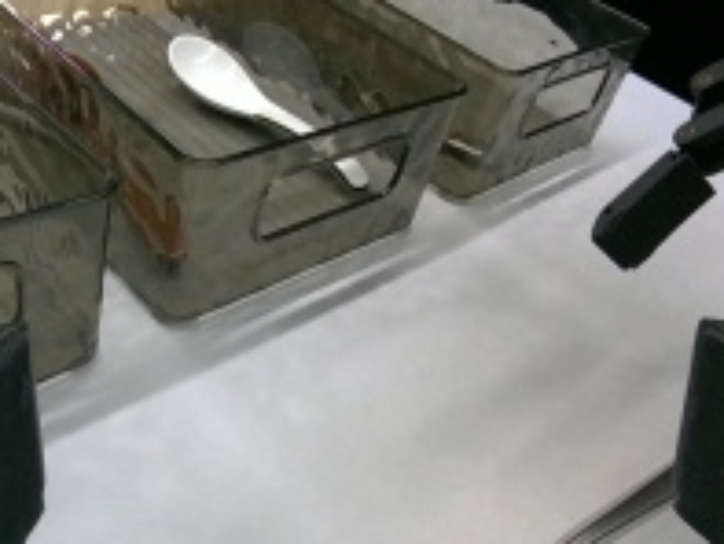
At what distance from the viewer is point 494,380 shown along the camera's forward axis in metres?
0.332

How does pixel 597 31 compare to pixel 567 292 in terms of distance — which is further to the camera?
pixel 597 31

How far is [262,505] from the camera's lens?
256 millimetres

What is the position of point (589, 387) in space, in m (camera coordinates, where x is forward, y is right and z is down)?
(0.344, 0.095, 0.049)

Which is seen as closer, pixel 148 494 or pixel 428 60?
pixel 148 494

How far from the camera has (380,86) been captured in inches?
15.37

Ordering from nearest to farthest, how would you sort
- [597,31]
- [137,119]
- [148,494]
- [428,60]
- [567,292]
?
[148,494]
[137,119]
[428,60]
[567,292]
[597,31]

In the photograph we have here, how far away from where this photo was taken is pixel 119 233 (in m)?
0.305

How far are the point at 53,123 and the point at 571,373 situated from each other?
231mm

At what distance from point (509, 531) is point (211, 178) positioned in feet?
0.517

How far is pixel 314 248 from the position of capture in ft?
1.132

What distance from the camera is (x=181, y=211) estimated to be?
27.0cm

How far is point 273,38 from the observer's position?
17.16 inches

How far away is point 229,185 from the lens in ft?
0.898

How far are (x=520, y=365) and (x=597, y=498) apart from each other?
0.216 feet

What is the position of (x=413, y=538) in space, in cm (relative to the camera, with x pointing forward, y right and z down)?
(26.3, 1.7, 8.8)

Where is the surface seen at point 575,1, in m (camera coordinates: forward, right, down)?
(0.511, 0.130, -0.166)

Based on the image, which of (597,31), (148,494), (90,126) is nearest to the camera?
(148,494)

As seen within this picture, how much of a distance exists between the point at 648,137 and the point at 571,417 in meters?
0.295

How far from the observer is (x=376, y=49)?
15.14 inches

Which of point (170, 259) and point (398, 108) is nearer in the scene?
point (170, 259)

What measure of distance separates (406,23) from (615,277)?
0.542 feet

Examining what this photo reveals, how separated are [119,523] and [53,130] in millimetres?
128
